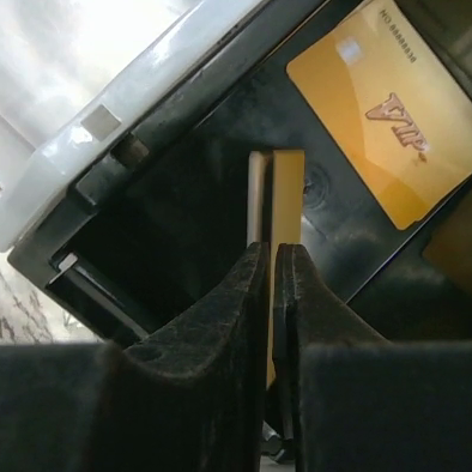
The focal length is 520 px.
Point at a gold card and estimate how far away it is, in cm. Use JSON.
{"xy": [413, 135], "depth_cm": 22.2}
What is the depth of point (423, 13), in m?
0.205
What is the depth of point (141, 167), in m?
0.128
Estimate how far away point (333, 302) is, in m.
0.099
